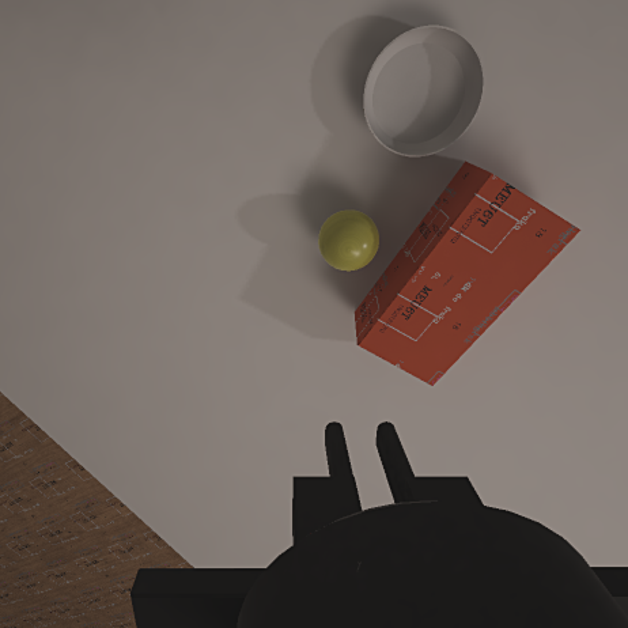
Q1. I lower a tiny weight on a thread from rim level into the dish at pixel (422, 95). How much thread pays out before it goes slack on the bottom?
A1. 1.7 centimeters

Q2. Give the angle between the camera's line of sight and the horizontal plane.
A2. 62 degrees

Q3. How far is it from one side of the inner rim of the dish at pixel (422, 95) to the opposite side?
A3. 6.8 centimeters

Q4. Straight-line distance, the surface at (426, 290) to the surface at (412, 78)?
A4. 13.4 centimeters

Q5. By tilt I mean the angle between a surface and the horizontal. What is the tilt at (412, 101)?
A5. 0 degrees

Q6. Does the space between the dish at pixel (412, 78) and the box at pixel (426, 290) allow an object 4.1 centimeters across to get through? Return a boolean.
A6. false

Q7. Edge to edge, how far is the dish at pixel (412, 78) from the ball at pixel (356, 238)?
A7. 4.3 centimeters

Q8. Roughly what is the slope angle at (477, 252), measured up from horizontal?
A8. 0 degrees

